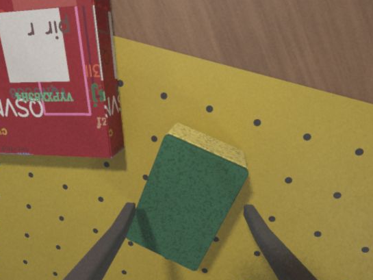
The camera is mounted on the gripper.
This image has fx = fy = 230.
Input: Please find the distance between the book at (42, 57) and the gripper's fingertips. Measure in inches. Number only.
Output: 6.3
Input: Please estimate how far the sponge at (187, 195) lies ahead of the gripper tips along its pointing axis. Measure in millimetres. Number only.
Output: 6
